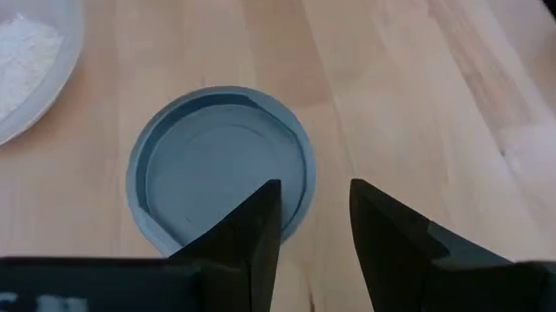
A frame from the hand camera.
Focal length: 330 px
fingertip aim correction toward the blue-grey lid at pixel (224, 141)	left by 32mm / up by 12mm
forward TCP travel left to the blue-grey lid	16mm
